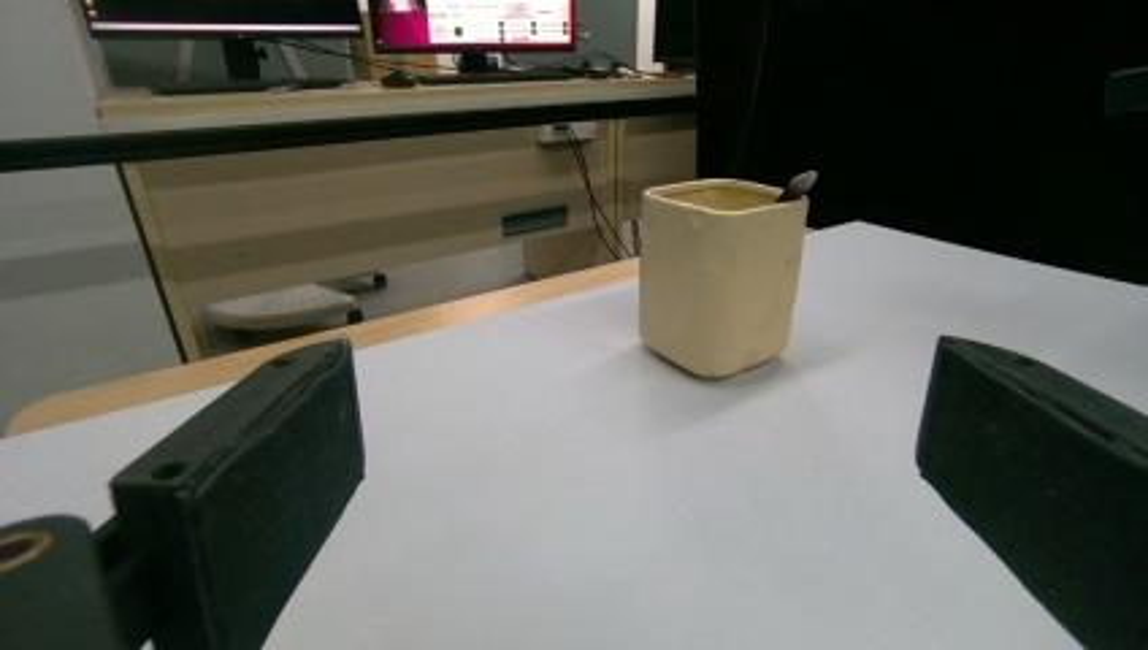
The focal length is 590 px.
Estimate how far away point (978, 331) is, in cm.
42.9
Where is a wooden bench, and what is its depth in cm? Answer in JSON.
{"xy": [407, 190], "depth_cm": 145.0}
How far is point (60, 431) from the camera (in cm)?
33.1
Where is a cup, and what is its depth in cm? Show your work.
Location: (721, 274)
Endpoints: (640, 274), (800, 274)
Size in pixels = 800 - 640 = 160 px
Actual size ~ 9.8 cm
Depth = focal length * actual size / size in pixels = 590 * 9.8 / 160 = 36.1 cm
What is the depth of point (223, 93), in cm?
135.2
